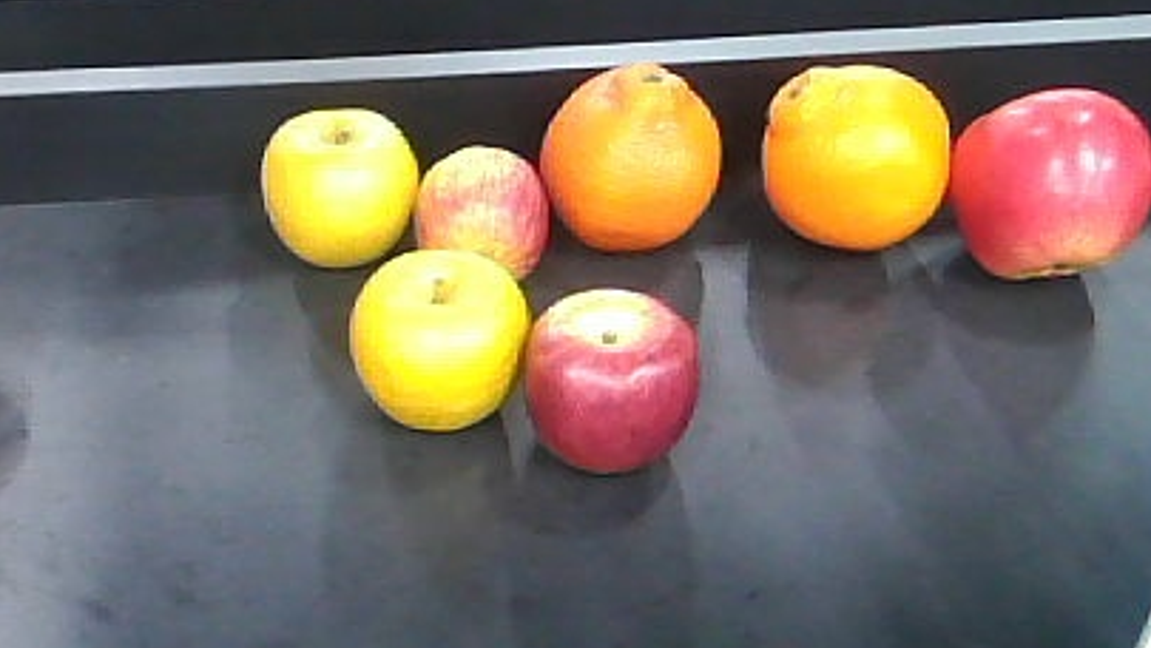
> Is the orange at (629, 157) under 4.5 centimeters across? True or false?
false
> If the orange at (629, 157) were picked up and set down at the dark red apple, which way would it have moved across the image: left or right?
right
